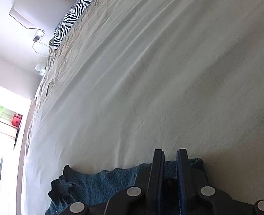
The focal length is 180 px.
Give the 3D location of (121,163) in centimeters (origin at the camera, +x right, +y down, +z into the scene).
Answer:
(-1.5, 6.8, 21.8)

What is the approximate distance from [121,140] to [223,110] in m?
0.137

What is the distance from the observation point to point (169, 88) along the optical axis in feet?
0.643

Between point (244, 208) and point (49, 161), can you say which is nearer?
point (244, 208)

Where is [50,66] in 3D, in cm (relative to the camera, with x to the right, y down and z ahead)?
(-62.7, -30.1, 127.4)

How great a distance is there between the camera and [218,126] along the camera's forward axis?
0.137 metres

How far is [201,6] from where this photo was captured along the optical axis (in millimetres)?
198

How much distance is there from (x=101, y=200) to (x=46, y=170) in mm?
327

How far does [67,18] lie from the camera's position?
1264 millimetres

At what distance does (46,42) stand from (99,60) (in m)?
1.737

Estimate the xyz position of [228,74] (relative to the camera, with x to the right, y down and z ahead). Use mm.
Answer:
(83, -29, 143)

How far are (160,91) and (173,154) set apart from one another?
0.075m

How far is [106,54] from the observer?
390 millimetres

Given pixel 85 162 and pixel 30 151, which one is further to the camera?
pixel 30 151

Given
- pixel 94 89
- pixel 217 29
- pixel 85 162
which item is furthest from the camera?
pixel 94 89

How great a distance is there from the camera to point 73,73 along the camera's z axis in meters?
0.583

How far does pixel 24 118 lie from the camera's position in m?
1.929

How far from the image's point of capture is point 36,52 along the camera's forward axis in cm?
186.0

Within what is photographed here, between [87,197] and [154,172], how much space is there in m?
0.187

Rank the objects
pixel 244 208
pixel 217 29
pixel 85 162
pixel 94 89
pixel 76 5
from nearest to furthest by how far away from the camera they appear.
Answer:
pixel 244 208 < pixel 217 29 < pixel 85 162 < pixel 94 89 < pixel 76 5

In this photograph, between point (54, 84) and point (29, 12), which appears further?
point (29, 12)

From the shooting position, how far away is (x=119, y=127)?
248mm

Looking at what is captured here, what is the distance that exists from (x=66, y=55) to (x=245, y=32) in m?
0.884
